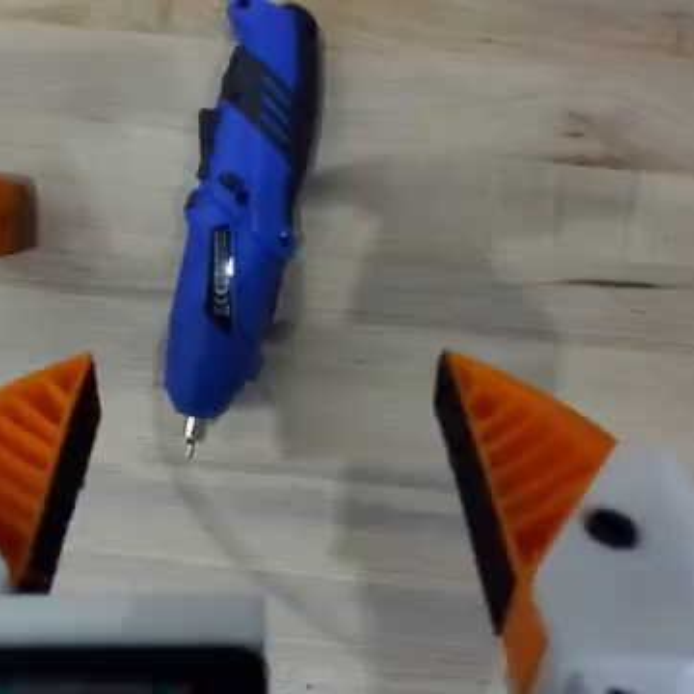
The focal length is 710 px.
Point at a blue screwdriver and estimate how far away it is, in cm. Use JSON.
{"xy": [259, 126], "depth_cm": 32.7}
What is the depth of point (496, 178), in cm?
36.1
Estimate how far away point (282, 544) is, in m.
0.394
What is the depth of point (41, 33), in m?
0.362
